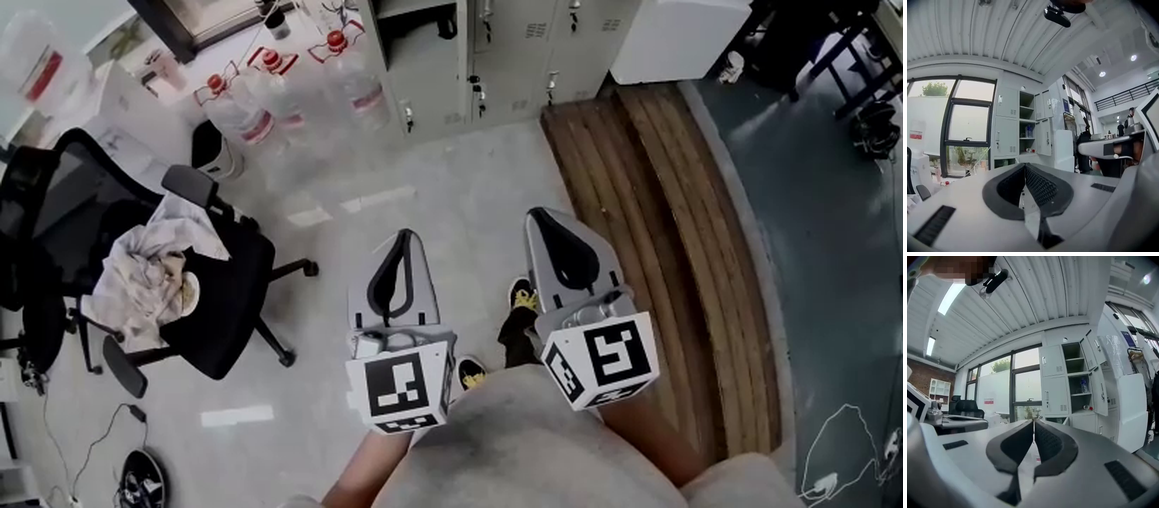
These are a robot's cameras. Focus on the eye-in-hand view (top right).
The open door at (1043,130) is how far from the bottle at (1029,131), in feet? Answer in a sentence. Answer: My estimate is 0.8 feet.
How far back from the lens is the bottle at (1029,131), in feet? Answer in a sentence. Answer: Its depth is about 3.5 feet.
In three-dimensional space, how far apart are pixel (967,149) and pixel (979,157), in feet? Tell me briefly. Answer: About 1.0 feet.
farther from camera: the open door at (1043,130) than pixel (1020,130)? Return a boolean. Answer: false
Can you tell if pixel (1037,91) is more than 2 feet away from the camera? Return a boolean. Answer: true
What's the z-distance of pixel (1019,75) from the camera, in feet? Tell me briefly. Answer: 5.4 feet, roughly.
